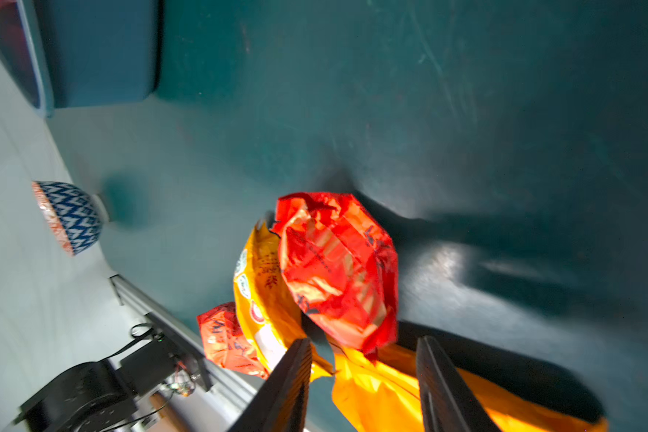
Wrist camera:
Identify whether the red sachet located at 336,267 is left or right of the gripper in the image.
Left
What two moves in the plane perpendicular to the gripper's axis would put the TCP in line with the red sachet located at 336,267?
0.011 meters left, 0.025 meters up
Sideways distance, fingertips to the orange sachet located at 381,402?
0.012 meters right
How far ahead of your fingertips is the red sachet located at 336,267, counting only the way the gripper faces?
0.022 meters
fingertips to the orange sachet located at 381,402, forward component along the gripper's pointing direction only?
0.017 meters
